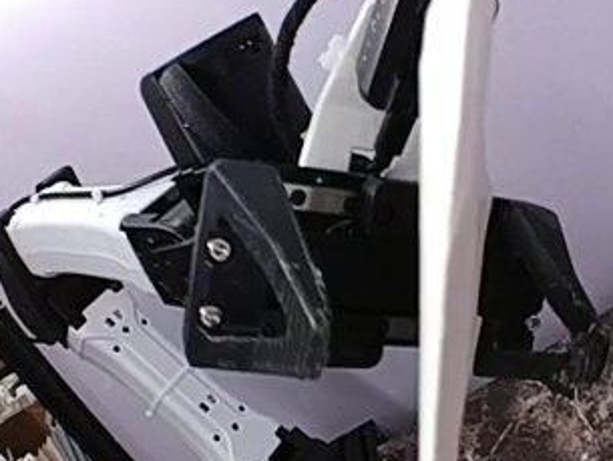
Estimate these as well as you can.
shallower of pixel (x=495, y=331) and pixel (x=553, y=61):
pixel (x=495, y=331)
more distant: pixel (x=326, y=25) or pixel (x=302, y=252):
pixel (x=326, y=25)
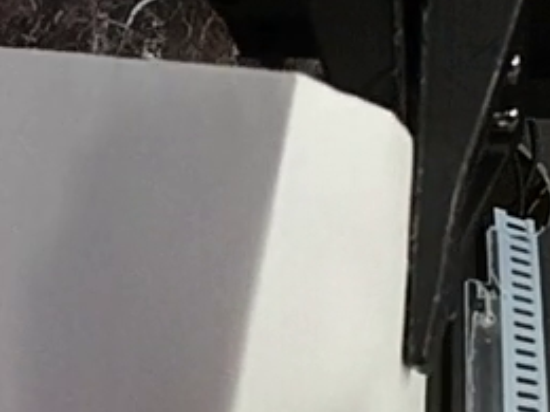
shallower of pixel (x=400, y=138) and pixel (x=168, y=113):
pixel (x=168, y=113)
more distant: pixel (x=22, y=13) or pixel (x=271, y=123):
pixel (x=22, y=13)
